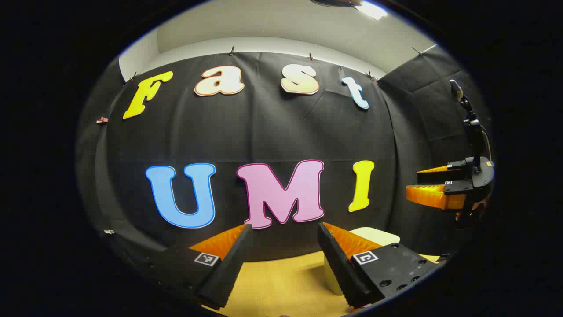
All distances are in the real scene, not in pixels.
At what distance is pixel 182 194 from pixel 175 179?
7.5 centimetres

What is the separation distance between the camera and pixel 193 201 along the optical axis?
0.46m

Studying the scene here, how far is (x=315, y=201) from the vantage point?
22.07 inches

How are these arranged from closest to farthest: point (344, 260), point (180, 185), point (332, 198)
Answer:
point (344, 260)
point (180, 185)
point (332, 198)

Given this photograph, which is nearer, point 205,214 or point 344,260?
point 344,260

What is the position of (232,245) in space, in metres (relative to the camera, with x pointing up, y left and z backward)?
(-0.076, 0.040, -0.091)

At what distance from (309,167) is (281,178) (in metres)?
0.12

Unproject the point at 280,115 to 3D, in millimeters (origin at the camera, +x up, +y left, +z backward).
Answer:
(219, 6, -544)

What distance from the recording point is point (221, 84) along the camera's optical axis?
1.613 feet

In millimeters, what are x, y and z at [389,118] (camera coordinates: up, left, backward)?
(342, -732, -706)

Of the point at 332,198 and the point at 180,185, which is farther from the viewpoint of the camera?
the point at 332,198

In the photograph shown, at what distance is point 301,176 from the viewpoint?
550mm

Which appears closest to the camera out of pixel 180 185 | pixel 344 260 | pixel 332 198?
pixel 344 260

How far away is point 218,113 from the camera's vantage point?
488 mm

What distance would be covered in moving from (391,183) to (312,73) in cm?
87.1

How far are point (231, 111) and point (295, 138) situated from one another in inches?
11.32

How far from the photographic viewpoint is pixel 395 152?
70.2 cm

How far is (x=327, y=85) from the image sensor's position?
61.2 cm

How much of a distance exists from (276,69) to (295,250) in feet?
3.35

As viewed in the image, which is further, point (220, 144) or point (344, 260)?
point (220, 144)

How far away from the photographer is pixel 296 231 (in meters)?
0.56

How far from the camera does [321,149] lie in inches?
22.86

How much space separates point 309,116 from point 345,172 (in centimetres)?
32.7
